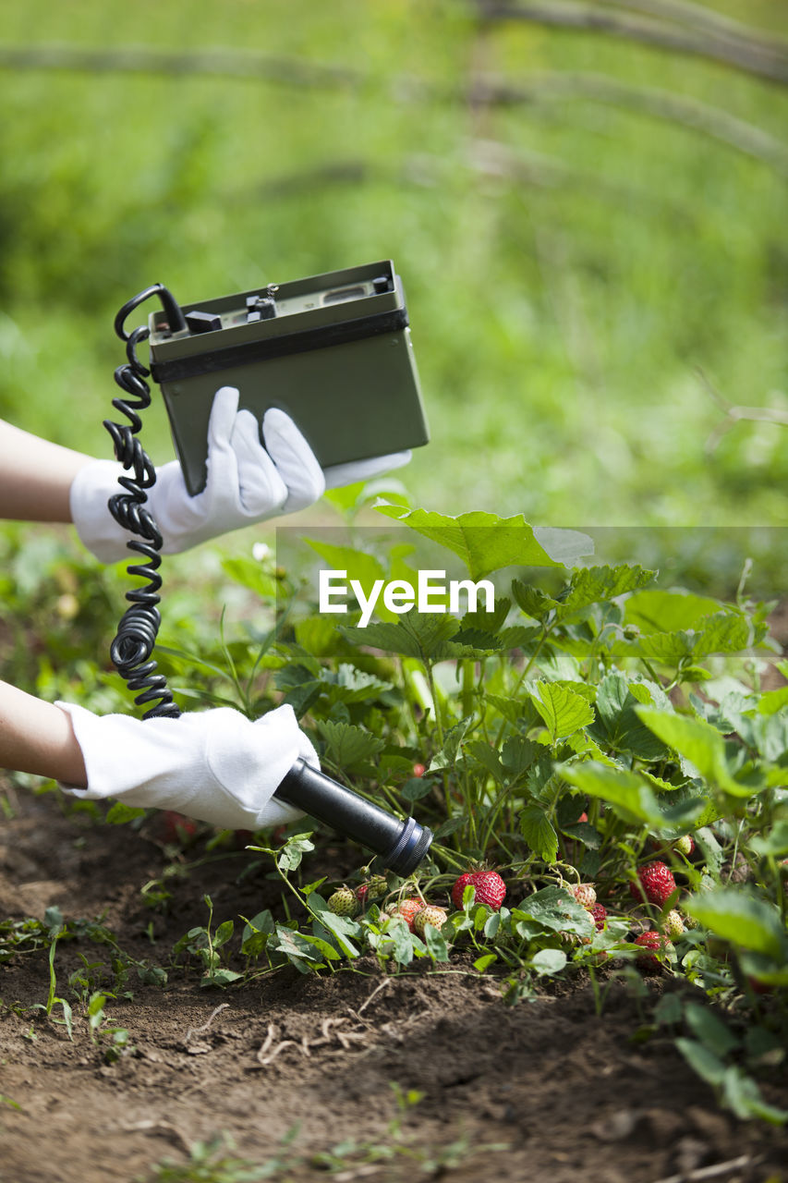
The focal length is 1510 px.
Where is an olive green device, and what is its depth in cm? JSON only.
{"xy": [296, 366], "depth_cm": 96.8}
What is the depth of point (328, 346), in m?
0.956
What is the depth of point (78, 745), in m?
0.869
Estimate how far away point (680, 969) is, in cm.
86.2
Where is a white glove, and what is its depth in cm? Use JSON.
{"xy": [226, 485], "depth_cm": 98.5}
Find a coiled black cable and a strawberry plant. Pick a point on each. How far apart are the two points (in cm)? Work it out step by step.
Coiled black cable: pixel (139, 518), depth ≈ 99.9 cm
Strawberry plant: pixel (543, 765), depth ≈ 89.4 cm
Offset in the image plane ≈ 29.8 cm
Depth offset = 99.9 - 89.4 = 10.5 cm
Distance = √(offset in the image plane² + depth offset²) = √(29.8² + 10.5²) = 31.6 cm
